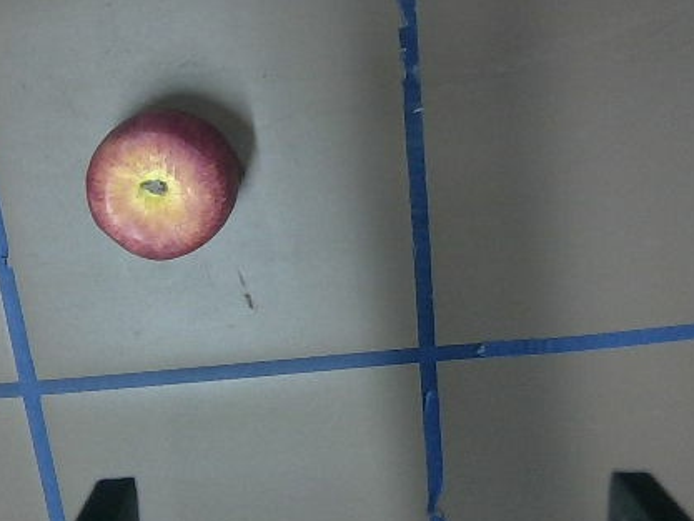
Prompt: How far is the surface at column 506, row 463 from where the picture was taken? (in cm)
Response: 50.0 cm

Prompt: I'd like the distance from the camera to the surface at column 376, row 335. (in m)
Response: 0.465 m

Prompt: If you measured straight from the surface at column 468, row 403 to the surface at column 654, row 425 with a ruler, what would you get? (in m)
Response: 0.117 m

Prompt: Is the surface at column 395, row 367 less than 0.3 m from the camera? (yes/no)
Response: no

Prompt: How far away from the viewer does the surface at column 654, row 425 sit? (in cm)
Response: 49.4 cm

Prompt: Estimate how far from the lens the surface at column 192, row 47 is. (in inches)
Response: 15.9 in

